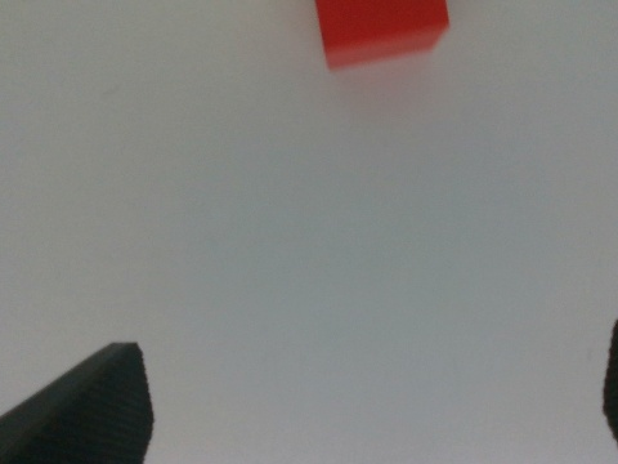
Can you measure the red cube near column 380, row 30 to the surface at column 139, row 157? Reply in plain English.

The distance is about 13.3 centimetres.

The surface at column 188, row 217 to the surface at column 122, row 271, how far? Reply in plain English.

~4.3 centimetres

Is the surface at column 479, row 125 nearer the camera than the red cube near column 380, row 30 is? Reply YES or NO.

NO.

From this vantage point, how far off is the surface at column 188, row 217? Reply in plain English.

Roughly 29.1 centimetres from the viewpoint.

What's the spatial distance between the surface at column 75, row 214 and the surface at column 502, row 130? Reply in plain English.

21.1 centimetres

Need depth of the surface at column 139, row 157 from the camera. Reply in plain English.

Looks like 28.9 centimetres.

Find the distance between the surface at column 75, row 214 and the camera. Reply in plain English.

I'd say 29.4 centimetres.

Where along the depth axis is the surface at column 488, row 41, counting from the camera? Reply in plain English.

It's 27.0 centimetres away.

